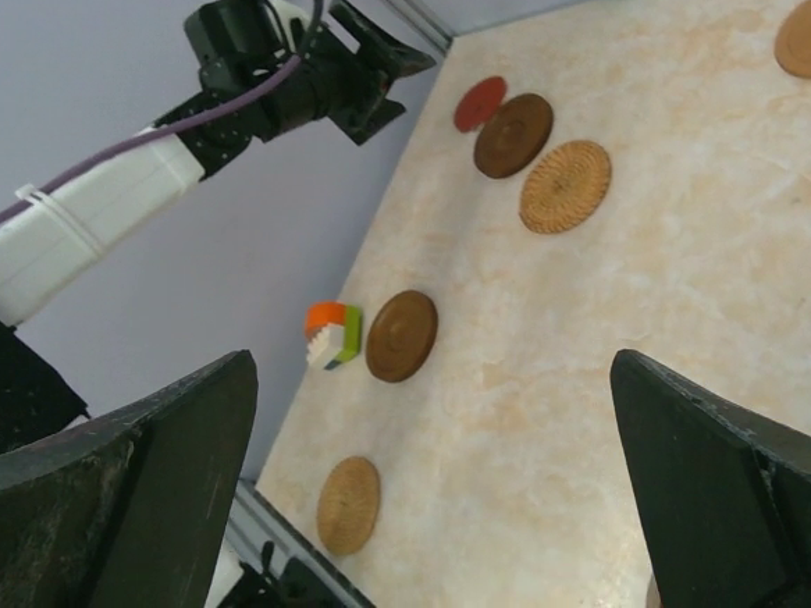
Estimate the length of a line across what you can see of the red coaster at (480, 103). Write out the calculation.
Real size ≈ 8.5 cm
Opposite edges: (456, 126), (503, 79)
Size in the image = sqrt((503 - 456)^2 + (126 - 79)^2) = 66 px
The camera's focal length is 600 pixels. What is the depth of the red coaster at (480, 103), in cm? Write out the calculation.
Distance from the camera = focal length * real size / size in the image = 600 * 8.5 / 66 = 77.3 cm
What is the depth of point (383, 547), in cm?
58.7
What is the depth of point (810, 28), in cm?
49.1
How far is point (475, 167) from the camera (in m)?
0.739
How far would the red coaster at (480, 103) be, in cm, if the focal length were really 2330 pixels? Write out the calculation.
Distance from the camera = focal length * real size / size in the image = 2330 * 8.5 / 66 = 300.1 cm
